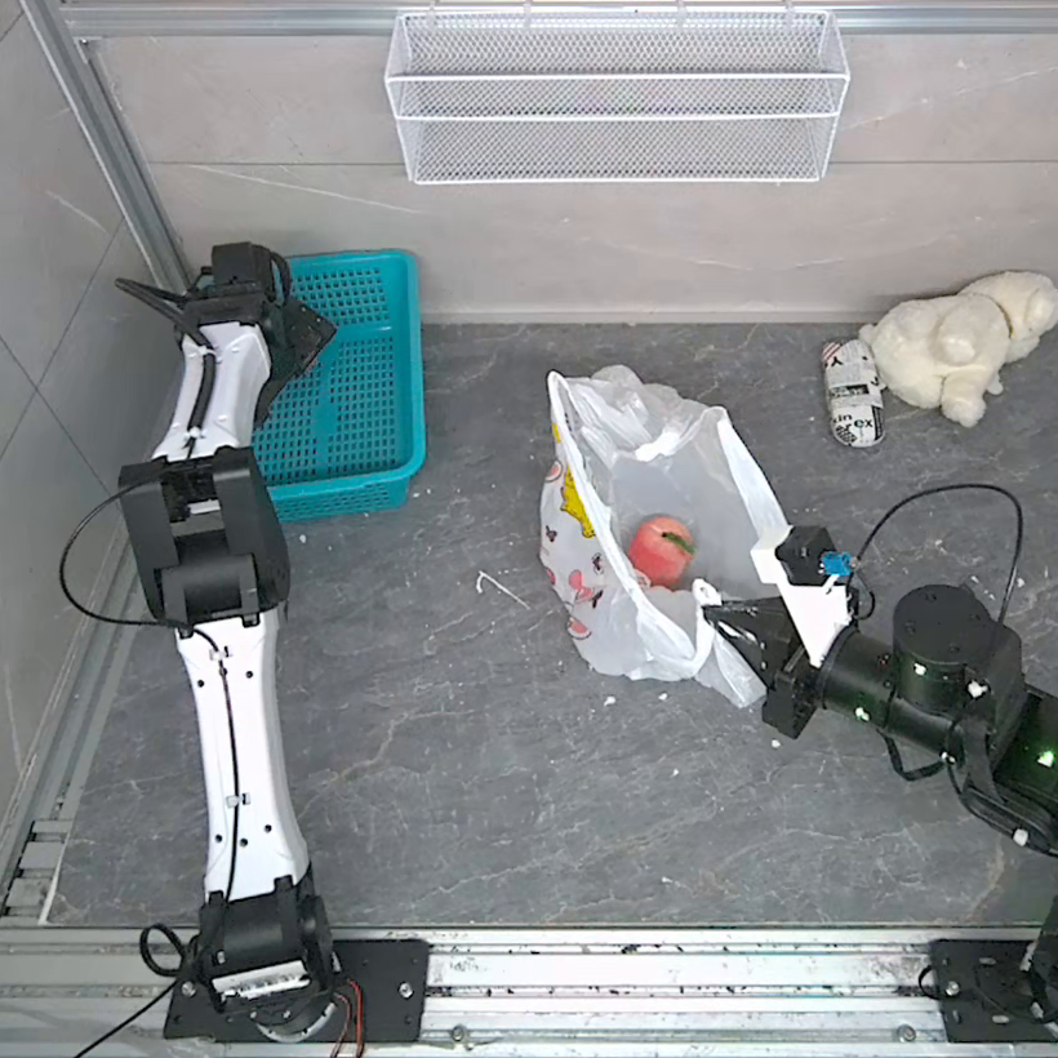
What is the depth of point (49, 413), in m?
0.959
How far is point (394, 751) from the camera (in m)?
0.884
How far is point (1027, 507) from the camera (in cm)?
105.8
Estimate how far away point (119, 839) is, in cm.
83.6
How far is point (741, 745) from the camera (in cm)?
88.4
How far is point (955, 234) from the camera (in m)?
1.161
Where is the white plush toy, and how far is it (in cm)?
(941, 352), 106.0 cm
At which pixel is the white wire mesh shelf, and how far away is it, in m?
(733, 72), 0.938 m
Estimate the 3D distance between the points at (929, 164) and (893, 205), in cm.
6.6
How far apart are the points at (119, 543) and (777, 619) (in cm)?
81.5
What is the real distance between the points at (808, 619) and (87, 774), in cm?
69.5
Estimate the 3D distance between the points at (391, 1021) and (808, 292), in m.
0.919
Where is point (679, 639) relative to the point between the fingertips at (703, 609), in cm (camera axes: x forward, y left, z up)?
2.8, 1.6, -3.0
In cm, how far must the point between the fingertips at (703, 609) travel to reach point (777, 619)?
9.5
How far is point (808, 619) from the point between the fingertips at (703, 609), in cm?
10.9
